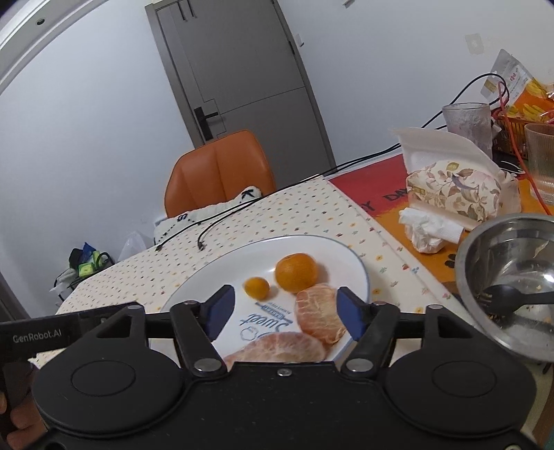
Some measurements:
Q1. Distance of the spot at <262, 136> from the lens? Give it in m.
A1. 1.673 m.

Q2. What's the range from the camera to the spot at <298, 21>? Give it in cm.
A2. About 122.8 cm.

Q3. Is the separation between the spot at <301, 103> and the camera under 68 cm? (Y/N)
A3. N

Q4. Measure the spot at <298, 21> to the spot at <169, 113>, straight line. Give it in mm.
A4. Around 1037 mm, point to point.

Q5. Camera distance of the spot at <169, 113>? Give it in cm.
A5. About 148.9 cm from the camera.

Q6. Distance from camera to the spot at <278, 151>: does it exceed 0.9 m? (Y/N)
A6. Y

